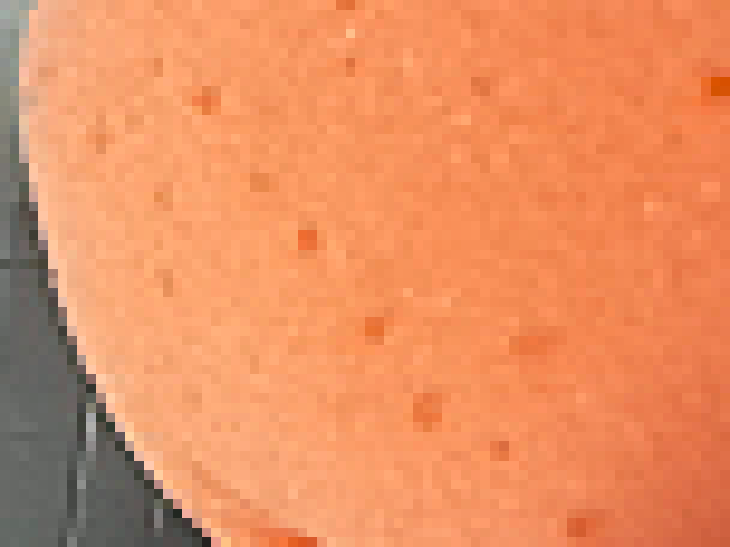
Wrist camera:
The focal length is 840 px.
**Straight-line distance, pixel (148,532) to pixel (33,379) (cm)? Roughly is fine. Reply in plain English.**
Estimated: 24 cm.

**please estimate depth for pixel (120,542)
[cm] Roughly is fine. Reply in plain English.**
I'd say 82 cm.

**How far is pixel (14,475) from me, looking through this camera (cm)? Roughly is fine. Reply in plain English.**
About 70 cm.

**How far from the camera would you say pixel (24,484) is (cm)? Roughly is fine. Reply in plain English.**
Close to 71 cm.

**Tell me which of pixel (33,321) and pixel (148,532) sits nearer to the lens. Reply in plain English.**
Pixel (33,321) is closer.

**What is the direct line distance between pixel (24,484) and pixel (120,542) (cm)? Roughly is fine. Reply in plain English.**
My estimate is 14 cm.

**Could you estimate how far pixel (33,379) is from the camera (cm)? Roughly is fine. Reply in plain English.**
Its depth is about 67 cm.

